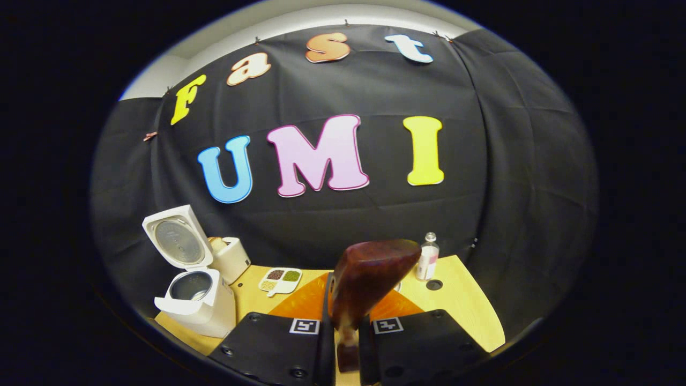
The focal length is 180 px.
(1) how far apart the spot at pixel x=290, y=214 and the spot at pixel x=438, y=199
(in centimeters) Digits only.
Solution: 61.4
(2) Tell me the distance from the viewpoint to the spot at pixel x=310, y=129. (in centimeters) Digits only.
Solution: 57.9
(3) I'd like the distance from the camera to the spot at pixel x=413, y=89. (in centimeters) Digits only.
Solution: 53.6
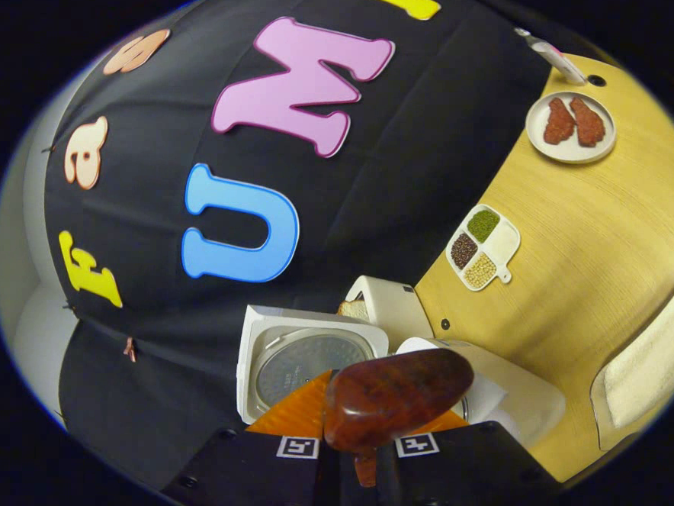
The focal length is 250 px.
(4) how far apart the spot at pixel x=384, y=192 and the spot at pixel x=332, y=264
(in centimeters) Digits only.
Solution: 24.1
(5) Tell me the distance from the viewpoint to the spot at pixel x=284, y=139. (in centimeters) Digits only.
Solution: 44.5
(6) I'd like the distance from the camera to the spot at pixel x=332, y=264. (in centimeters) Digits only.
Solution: 62.3
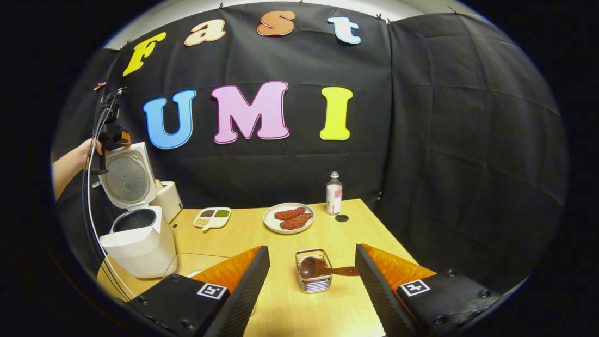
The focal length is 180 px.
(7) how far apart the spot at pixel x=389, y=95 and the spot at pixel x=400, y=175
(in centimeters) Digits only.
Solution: 53.8
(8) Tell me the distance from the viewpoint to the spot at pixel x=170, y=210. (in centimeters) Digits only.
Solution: 61.3
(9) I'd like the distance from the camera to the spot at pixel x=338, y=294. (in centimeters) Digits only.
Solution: 30.4
